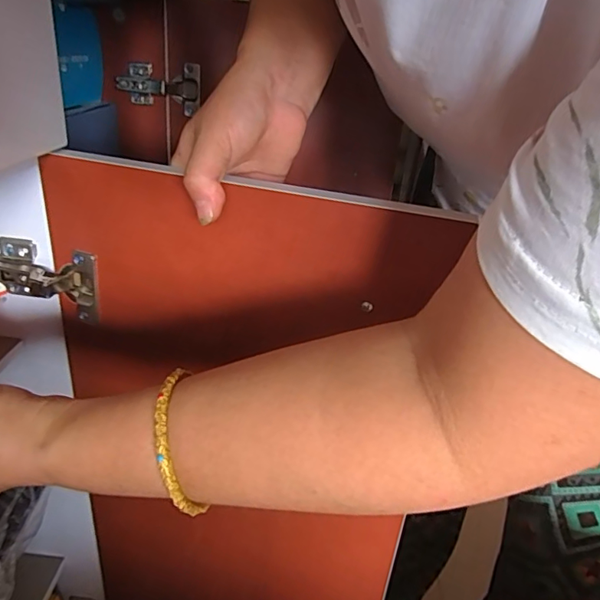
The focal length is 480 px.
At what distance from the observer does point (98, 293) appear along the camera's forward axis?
36.0cm

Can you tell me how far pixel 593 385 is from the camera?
0.133 meters

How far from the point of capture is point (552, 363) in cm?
13.6

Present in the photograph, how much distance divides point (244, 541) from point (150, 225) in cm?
28.6

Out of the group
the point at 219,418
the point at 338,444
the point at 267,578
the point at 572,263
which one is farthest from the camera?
the point at 267,578

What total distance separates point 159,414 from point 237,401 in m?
0.039

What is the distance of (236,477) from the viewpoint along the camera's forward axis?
0.193m

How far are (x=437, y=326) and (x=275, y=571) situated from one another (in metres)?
0.346

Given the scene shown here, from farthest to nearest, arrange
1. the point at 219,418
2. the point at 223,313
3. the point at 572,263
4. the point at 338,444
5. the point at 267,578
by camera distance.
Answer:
the point at 267,578 > the point at 223,313 > the point at 219,418 > the point at 338,444 > the point at 572,263

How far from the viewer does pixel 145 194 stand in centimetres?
30.4

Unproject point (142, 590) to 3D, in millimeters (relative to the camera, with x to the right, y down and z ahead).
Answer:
(-168, 308, 520)

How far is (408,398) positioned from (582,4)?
0.136 meters

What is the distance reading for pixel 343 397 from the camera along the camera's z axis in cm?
18.2

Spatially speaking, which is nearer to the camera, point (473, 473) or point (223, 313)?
point (473, 473)

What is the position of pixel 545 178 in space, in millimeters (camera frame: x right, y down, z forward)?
(67, -33, 131)

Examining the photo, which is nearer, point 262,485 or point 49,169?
point 262,485

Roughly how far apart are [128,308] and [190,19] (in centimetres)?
35.1

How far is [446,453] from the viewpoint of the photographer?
0.533 feet

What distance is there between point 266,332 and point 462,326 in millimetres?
175

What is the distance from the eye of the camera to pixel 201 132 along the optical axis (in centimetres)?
27.8

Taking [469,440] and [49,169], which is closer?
[469,440]

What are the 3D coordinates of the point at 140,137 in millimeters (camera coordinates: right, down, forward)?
(-203, -207, 599)

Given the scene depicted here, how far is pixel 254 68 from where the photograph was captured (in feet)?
0.940
